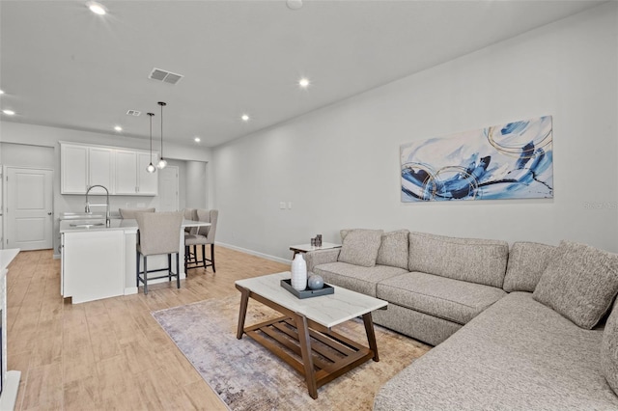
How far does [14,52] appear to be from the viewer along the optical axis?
2.99m

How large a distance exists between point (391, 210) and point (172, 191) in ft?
22.6

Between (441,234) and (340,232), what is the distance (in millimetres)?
1328

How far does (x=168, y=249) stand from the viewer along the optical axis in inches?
154

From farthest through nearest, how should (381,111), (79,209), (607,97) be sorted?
(79,209) → (381,111) → (607,97)

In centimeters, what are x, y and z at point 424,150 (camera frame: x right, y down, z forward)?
(133, -64, 339)

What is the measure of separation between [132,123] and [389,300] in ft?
18.5

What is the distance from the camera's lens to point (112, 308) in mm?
3207

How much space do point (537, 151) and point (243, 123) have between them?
4.64 m

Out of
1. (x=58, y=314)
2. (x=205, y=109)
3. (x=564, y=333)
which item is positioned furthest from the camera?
(x=205, y=109)

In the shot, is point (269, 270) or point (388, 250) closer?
point (388, 250)

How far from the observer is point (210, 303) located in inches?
132

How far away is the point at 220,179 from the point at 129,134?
2216 millimetres

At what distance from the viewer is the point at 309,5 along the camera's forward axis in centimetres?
232

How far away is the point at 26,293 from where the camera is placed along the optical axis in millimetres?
3646

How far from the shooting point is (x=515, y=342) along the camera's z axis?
144 cm

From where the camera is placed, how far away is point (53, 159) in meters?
6.50

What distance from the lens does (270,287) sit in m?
2.31

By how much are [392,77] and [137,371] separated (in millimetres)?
3829

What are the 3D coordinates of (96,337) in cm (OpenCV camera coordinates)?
(-181, 112, 251)

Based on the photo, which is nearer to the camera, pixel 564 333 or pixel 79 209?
pixel 564 333

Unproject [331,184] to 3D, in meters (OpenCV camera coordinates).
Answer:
(0.35, -0.32, 4.57)

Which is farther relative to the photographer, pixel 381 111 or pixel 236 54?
pixel 381 111
